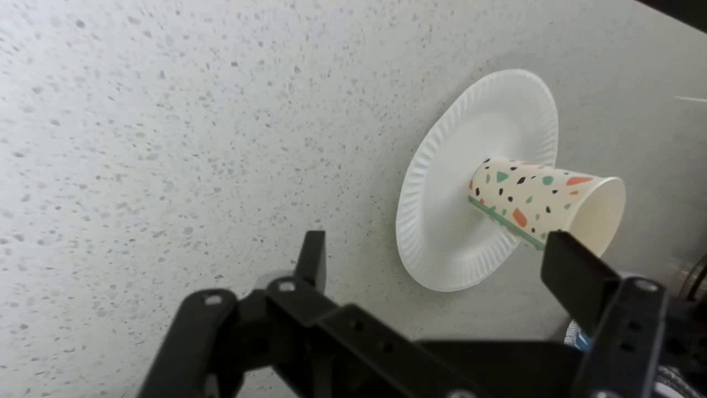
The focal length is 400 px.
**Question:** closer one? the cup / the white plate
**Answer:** the cup

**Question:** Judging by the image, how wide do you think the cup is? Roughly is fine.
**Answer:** 7 cm

